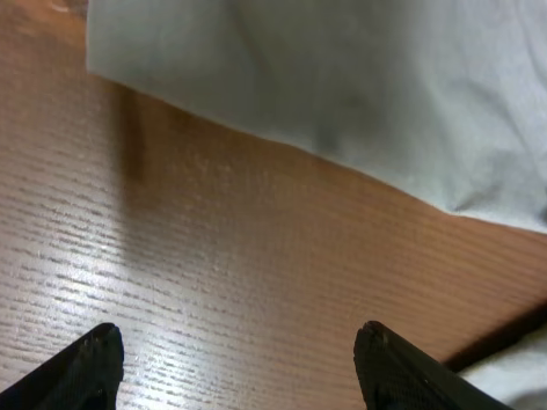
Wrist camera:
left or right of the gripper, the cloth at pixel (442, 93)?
right
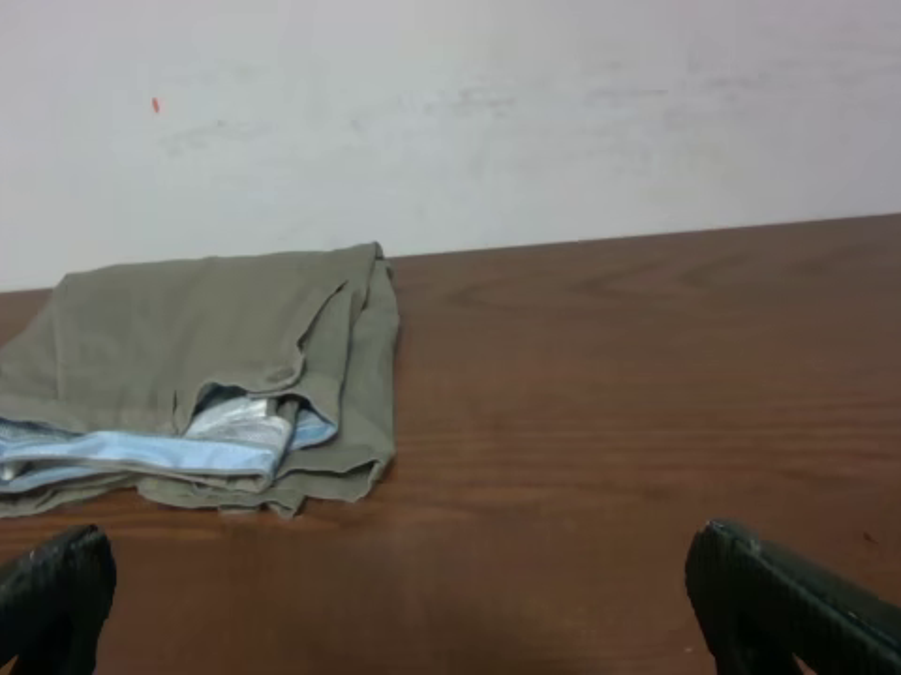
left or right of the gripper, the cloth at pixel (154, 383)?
left
